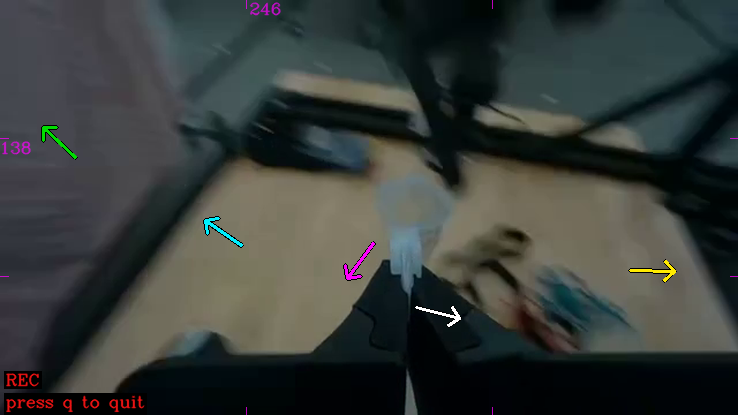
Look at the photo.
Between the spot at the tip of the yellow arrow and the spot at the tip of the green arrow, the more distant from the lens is the spot at the tip of the green arrow.
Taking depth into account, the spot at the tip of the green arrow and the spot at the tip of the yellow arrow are 52.2 inches apart.
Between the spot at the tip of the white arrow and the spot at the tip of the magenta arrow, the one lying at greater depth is the spot at the tip of the magenta arrow.
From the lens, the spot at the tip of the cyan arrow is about 20.6 inches away.
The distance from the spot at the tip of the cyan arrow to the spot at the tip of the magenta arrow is 8.7 inches.
